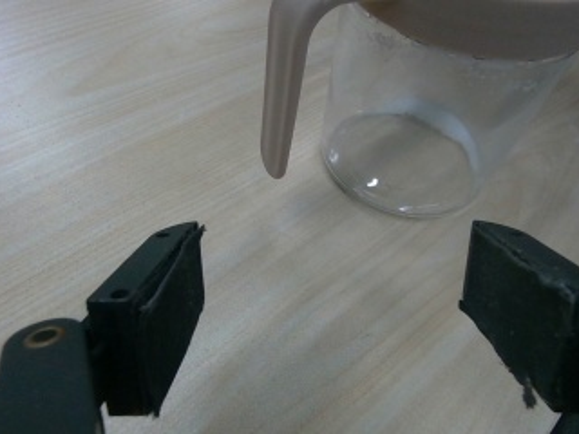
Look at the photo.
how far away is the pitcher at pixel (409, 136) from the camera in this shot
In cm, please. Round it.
13 cm
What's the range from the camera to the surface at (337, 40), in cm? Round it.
14 cm
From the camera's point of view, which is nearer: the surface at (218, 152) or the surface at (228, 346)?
the surface at (228, 346)
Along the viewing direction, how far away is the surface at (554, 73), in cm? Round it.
11 cm
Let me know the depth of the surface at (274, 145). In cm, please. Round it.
13 cm
